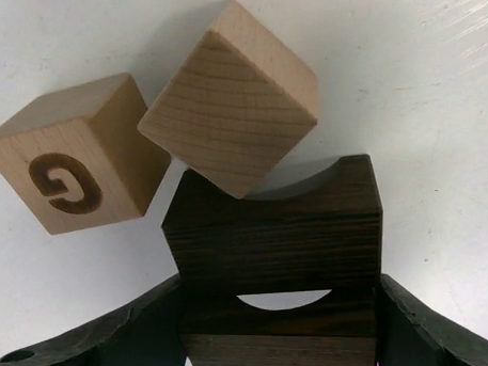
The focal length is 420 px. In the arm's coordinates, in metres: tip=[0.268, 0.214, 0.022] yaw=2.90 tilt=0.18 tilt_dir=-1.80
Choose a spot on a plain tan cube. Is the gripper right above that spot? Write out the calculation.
Plain tan cube: at (231, 97)
Spot straight below the gripper: (282, 280)
Offset right in the picture ≈ -0.009 m
Offset up in the picture ≈ 0.073 m
Picture right, in the arm's axes = (cos(yaw), sin(yaw)) = (cos(2.90), sin(2.90)) = (-0.971, 0.239)
Picture up, in the arm's axes = (-sin(yaw), cos(yaw)) = (-0.239, -0.971)
Move = offset right · picture right + offset up · picture up = -0.009 · (-0.971, 0.239) + 0.073 · (-0.239, -0.971) = (-0.009, -0.073) m
Goal = tip + move = (0.268, 0.214) + (-0.009, -0.073) = (0.259, 0.141) m
Distance to move = √((-0.009)² + (-0.073)²) = 0.074 m
Lined up (within 0.02 m)? 0.074 ≥ 0.02, so no
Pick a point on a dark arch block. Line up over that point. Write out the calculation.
Dark arch block: at (281, 343)
Spot straight below the gripper: (282, 280)
Offset right in the picture ≈ 0.001 m
Offset up in the picture ≈ 0.008 m, after correcting for the viewing angle (in raw pixels, the point is below the landing spot)
Picture right, in the arm's axes = (cos(yaw), sin(yaw)) = (cos(2.90), sin(2.90)) = (-0.971, 0.239)
Picture up, in the arm's axes = (-sin(yaw), cos(yaw)) = (-0.239, -0.971)
Move = offset right · picture right + offset up · picture up = 0.001 · (-0.971, 0.239) + 0.008 · (-0.239, -0.971) = (-0.003, -0.008) m
Goal = tip + move = (0.268, 0.214) + (-0.003, -0.008) = (0.265, 0.206) m
Distance to move = √((-0.003)² + (-0.008)²) = 0.009 m
Lined up already (within 0.02 m)? 0.009 < 0.02, so yes
